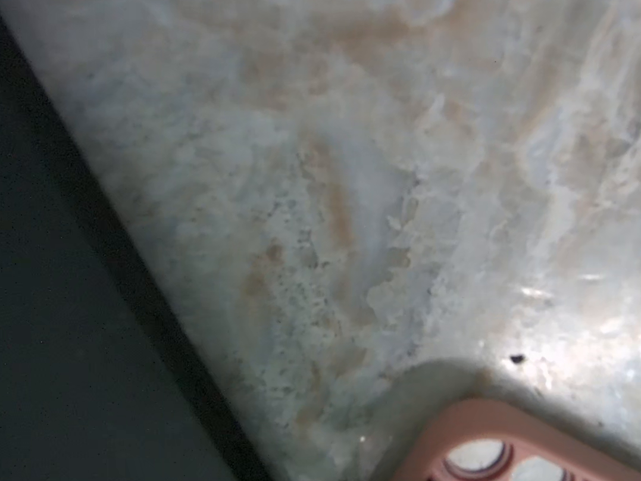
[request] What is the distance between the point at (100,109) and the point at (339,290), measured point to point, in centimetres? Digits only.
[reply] 5.2
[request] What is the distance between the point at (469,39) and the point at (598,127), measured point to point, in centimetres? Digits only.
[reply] 2.8
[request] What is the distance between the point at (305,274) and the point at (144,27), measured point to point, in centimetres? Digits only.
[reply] 4.7
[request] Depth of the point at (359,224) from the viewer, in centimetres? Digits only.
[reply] 7.8
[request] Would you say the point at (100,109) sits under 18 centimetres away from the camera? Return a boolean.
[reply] True
